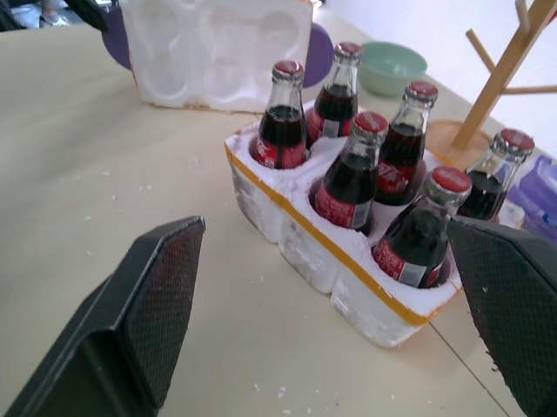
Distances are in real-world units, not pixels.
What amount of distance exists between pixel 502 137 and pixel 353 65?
0.155m

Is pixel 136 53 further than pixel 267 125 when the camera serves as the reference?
Yes

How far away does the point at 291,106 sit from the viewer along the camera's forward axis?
1.034 ft

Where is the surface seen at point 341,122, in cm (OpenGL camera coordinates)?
(7.4, 9.6, -37.7)

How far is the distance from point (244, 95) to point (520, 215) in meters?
0.400

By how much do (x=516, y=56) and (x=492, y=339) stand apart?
509 mm

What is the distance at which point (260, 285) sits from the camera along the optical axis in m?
0.361

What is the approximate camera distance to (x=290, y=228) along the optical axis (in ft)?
1.067

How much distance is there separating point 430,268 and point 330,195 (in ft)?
0.325

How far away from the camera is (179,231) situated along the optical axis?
0.266ft

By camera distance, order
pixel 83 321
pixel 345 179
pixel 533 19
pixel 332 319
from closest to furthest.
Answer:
pixel 83 321
pixel 345 179
pixel 332 319
pixel 533 19

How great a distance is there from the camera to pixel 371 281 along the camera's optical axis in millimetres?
268

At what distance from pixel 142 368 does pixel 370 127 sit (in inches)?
9.30

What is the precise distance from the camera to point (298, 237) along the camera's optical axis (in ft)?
1.062

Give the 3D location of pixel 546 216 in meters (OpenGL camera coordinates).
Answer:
(0.343, -0.010, -0.426)

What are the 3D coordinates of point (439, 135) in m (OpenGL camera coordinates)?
(0.277, 0.122, -0.570)

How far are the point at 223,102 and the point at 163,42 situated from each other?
12.0cm

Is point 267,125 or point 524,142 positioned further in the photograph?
point 267,125

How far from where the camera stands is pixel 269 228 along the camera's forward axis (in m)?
0.367

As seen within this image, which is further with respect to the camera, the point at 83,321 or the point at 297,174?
the point at 297,174

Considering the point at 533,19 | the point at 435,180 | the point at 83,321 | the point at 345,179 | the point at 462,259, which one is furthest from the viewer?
the point at 533,19

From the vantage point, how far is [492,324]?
0.079m

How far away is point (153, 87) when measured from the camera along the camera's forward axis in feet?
1.705
